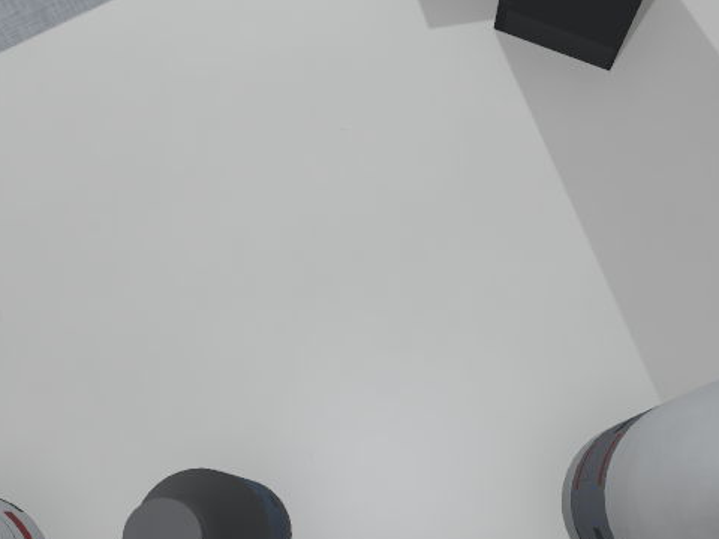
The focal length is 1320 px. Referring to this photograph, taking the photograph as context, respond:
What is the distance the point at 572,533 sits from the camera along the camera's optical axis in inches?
27.29

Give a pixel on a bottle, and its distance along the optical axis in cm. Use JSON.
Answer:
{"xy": [207, 536], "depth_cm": 50.6}

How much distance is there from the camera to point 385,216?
2.460ft

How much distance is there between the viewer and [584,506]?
625 mm

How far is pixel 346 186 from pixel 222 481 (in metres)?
0.231

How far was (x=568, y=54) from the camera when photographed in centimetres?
76.1

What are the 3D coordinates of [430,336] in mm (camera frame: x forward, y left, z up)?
(736, -40, -37)

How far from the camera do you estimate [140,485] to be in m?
0.725

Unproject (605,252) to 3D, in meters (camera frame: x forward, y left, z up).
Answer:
(0.742, -0.137, 0.010)

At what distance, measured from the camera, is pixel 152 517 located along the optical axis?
1.619 ft

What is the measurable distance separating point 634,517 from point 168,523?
175 mm

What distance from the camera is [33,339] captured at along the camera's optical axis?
0.743 metres

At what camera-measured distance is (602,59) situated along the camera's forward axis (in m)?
0.748
